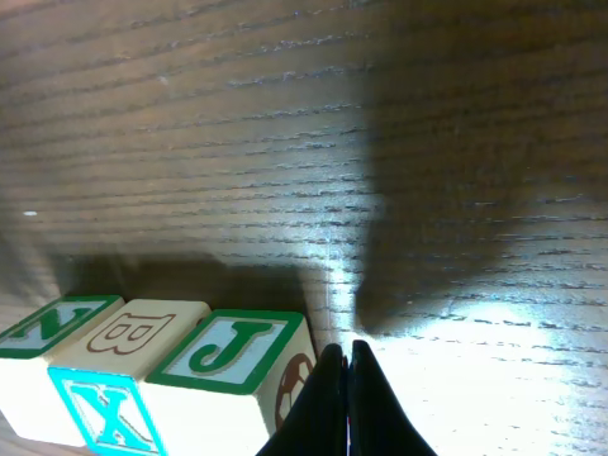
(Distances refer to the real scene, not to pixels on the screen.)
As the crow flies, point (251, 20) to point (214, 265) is 6.1 cm.
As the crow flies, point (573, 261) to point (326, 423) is 5.7 cm.
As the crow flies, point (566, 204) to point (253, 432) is 7.8 cm.
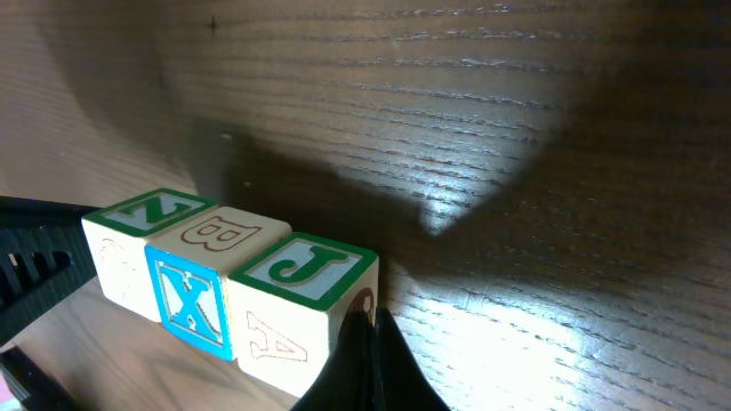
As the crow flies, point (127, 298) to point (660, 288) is 13.9 cm.
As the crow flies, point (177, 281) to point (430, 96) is 8.0 cm.
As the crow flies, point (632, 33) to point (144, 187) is 18.2 cm.
